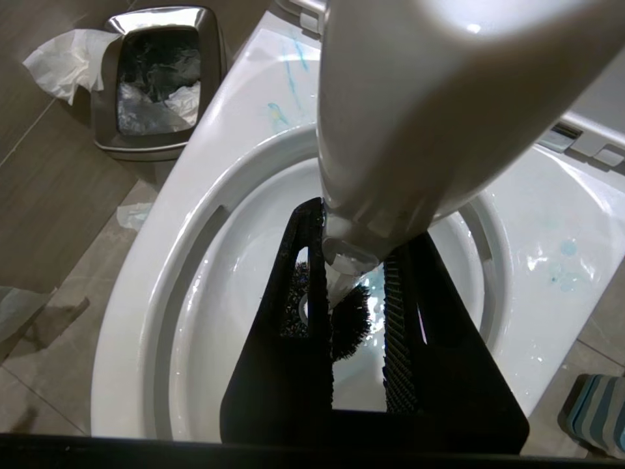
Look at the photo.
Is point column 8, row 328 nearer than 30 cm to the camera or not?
No.
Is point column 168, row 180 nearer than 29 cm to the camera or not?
No.
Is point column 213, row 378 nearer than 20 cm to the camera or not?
No.
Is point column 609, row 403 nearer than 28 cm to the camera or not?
No.
